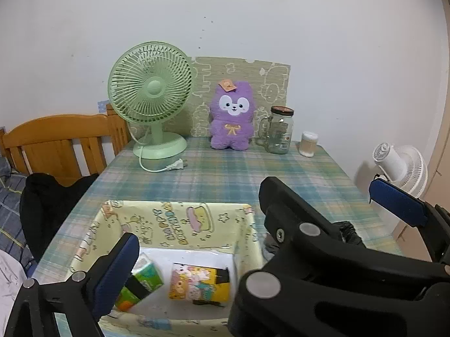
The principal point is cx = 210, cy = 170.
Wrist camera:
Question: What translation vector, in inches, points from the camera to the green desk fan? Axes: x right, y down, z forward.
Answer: [-5.5, -7.8, 16.7]

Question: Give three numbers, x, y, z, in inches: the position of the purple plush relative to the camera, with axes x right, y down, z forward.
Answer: [2.2, -7.2, 22.5]

